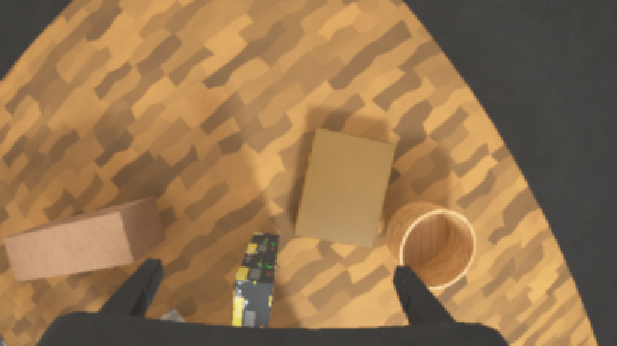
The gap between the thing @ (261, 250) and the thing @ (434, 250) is 100 mm.
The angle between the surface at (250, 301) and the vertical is 90°.
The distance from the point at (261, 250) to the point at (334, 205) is 78 mm.
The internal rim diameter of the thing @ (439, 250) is 66 mm.
